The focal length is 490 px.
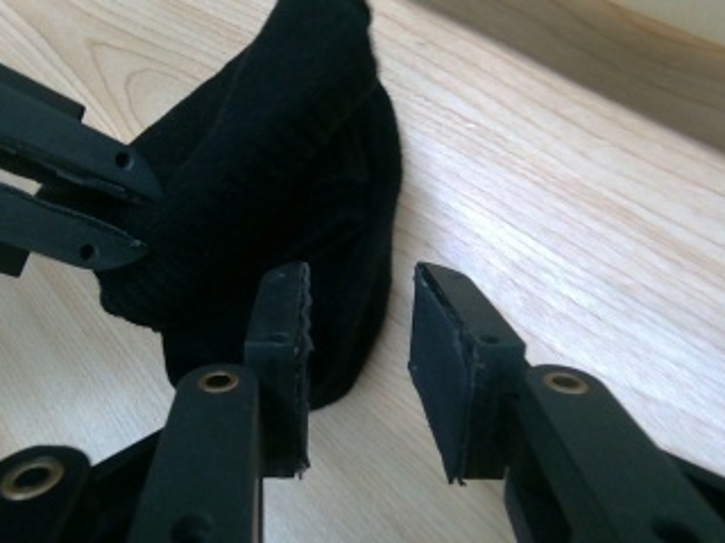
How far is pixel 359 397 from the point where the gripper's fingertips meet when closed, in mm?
29

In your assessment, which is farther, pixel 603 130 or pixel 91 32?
pixel 91 32

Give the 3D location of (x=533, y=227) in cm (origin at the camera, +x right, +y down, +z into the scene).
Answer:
(4.3, -1.1, 12.9)

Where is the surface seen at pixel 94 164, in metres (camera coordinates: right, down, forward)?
(-0.053, -0.021, 0.093)

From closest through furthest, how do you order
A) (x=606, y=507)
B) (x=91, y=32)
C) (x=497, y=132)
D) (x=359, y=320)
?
1. (x=606, y=507)
2. (x=359, y=320)
3. (x=497, y=132)
4. (x=91, y=32)

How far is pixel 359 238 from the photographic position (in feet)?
0.370

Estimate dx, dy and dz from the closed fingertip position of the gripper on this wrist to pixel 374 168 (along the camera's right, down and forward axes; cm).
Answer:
(0.4, -3.5, 1.3)

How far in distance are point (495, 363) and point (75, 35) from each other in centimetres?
21.2

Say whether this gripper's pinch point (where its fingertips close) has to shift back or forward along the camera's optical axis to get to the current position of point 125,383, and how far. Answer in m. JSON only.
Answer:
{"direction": "forward", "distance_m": 0.033}

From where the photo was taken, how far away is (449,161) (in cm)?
13.9

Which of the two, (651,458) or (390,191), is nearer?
(651,458)

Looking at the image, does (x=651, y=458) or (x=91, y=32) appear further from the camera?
(x=91, y=32)

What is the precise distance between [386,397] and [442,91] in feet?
0.288

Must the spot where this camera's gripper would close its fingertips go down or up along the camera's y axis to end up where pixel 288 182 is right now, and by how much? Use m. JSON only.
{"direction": "up", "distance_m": 0.030}

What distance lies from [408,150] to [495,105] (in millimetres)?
26

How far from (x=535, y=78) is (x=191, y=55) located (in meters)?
0.117

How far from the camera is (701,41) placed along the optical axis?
13.0cm

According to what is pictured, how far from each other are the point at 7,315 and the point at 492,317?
0.169m

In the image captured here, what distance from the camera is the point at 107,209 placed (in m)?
0.108

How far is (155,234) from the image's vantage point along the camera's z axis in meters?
0.112

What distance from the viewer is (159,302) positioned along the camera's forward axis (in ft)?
0.392

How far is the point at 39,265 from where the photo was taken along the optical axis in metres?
0.165

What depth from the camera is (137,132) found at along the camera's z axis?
0.553 feet

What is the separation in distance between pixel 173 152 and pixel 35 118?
4.5 centimetres

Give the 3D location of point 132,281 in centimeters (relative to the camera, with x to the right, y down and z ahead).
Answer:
(-5.6, 0.3, 11.5)

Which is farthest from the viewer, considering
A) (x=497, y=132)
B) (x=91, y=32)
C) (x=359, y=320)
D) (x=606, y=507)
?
(x=91, y=32)

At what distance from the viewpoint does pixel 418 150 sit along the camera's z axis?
14.2 centimetres
